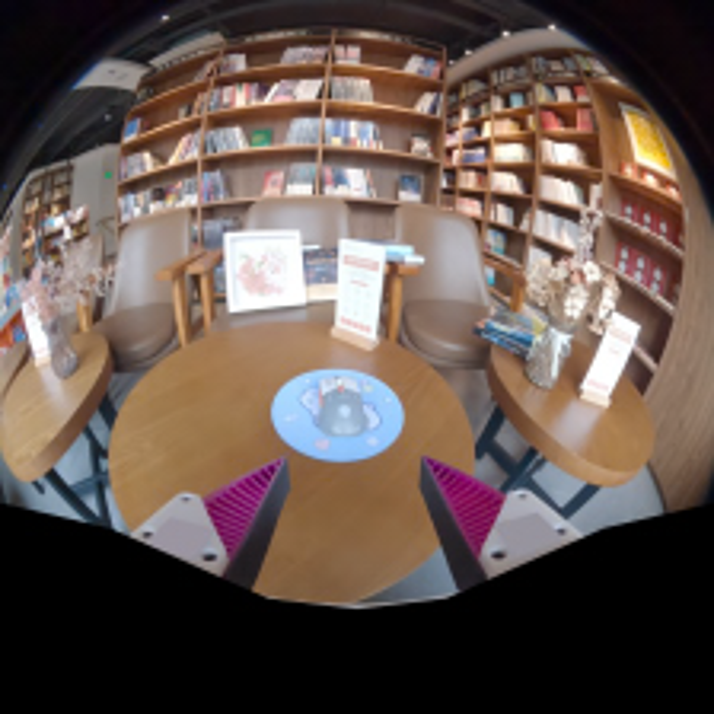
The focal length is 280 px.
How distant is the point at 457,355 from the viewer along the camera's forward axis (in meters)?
0.847

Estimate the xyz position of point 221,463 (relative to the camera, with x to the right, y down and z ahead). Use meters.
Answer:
(-0.177, 0.140, 0.313)

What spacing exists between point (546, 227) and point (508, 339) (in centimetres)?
198.9

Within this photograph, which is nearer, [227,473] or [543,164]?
[227,473]

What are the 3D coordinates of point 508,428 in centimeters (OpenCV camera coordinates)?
(68.9, 33.2, 110.9)

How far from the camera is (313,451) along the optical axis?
1.155ft

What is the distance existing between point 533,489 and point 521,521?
3.137 feet

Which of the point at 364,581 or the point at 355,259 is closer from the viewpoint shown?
the point at 364,581

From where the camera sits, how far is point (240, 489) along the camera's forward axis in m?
0.111

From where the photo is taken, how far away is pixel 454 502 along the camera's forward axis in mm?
104

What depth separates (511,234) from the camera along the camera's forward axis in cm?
255.3

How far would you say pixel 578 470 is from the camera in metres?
0.342

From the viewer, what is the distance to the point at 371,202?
188.7 cm

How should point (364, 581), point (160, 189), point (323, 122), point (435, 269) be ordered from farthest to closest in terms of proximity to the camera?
1. point (160, 189)
2. point (323, 122)
3. point (435, 269)
4. point (364, 581)

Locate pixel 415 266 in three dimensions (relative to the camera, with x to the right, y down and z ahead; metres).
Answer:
(0.187, -0.286, 0.847)

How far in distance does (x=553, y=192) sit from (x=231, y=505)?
2625 millimetres

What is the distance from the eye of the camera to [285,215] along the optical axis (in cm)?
102.6

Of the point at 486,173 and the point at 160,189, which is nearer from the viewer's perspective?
the point at 160,189

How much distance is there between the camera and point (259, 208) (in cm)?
100.7

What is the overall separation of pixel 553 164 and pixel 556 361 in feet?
7.236

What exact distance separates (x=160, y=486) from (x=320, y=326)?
488 mm

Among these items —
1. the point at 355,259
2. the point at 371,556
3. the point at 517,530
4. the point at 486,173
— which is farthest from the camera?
the point at 486,173

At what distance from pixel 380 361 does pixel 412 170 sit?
6.567 ft
